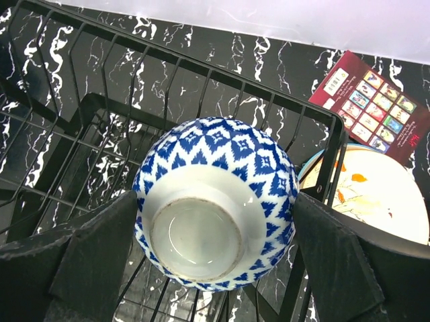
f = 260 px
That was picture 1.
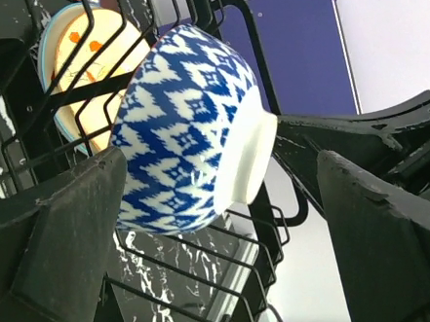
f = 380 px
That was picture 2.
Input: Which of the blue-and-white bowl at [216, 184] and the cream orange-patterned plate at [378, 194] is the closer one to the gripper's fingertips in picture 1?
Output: blue-and-white bowl
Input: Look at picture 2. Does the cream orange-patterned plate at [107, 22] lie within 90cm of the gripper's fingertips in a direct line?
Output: yes
